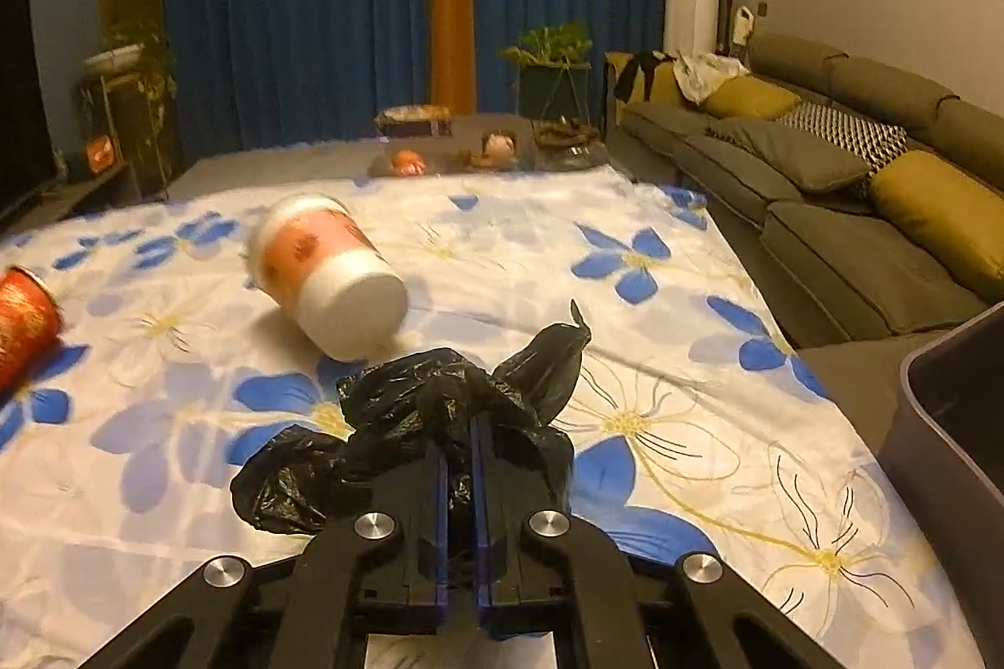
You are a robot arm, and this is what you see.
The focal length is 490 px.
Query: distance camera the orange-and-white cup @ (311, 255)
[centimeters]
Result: The camera is 23.6 cm from the orange-and-white cup @ (311, 255).
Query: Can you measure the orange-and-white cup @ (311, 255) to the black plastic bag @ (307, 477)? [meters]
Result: Around 0.136 m.
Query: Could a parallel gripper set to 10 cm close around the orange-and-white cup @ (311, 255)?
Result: Yes.
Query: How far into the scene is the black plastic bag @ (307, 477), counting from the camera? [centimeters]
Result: Approximately 12.6 cm.
